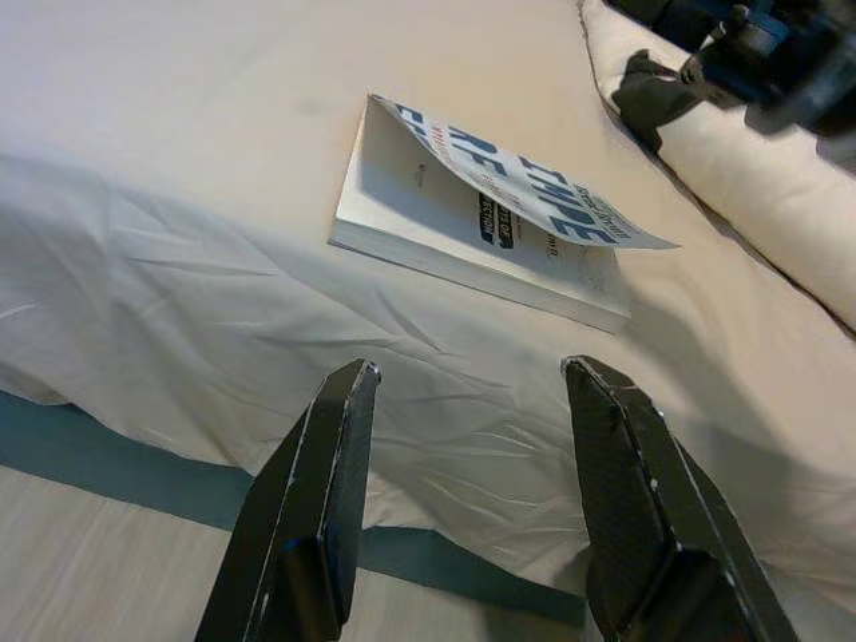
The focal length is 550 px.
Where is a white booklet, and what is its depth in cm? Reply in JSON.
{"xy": [456, 207], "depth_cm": 33.3}
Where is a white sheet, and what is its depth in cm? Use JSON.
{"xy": [179, 300], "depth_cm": 29.5}
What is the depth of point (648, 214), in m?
0.474
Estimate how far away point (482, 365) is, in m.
0.306
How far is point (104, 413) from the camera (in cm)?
36.2
